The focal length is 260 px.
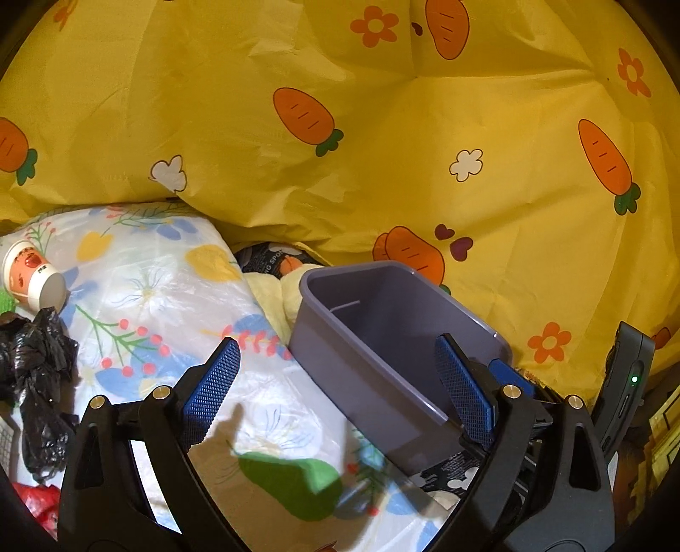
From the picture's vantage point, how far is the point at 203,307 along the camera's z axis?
250mm

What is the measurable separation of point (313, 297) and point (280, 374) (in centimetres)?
8.4

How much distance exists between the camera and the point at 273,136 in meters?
0.396

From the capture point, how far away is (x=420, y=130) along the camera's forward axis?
43.0 cm

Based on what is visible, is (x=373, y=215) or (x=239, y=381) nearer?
(x=239, y=381)

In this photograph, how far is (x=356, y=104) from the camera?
0.413 m

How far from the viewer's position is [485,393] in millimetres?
69

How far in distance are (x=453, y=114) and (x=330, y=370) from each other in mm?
469

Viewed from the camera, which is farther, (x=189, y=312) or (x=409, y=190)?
(x=409, y=190)

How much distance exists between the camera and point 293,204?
1.651ft

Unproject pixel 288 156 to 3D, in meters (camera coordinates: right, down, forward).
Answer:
(-0.089, -0.210, 0.436)

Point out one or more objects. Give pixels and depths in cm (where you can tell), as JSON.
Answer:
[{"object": "grey bin", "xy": [395, 339], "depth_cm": 41.5}, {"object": "crumpled black bag", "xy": [35, 373]}, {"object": "floral plastic sheet", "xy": [170, 306], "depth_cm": 22.9}, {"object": "paper cup", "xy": [32, 275]}, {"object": "yellow carrot-print cloth", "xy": [382, 127], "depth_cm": 46.0}]

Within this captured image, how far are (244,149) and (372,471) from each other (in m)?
0.467

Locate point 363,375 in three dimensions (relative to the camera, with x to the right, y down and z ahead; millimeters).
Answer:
(21, 84, 195)

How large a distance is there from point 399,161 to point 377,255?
196 mm

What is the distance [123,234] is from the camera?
0.257 m

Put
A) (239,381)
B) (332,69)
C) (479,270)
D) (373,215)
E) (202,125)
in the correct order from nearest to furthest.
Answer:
(239,381)
(202,125)
(332,69)
(479,270)
(373,215)

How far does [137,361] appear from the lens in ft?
0.564
